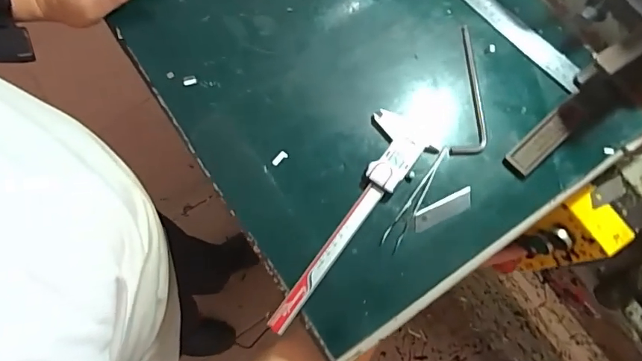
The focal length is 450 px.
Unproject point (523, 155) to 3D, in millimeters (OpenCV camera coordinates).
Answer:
(198, -24, 444)

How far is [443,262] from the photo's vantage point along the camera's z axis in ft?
1.375

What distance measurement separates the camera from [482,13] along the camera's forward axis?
0.494 meters

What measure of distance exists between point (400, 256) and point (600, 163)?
225mm

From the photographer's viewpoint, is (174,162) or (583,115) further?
(174,162)

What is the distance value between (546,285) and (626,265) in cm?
17.5

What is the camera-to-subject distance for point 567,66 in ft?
1.561

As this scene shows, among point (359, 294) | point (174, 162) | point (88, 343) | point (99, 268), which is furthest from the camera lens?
point (174, 162)

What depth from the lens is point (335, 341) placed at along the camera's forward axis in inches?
15.74

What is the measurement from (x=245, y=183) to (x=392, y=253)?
15.4 cm

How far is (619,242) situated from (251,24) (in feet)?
1.440

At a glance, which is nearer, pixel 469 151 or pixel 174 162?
pixel 469 151

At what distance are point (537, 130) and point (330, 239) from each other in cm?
23.6

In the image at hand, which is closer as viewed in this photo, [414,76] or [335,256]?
[335,256]

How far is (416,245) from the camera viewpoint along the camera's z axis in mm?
422

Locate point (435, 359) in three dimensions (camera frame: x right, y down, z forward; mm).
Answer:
(319, 498, 1262)

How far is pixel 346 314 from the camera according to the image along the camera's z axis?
40.5 cm

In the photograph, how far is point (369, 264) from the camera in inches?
16.37

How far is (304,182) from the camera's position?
438mm

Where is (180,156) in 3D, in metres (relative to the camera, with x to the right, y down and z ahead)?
(-0.426, -0.073, 1.372)

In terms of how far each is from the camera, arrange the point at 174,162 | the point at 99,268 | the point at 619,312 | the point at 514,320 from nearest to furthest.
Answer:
the point at 99,268
the point at 619,312
the point at 514,320
the point at 174,162

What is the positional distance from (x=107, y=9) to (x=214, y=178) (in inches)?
8.32

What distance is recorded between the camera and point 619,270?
589 millimetres
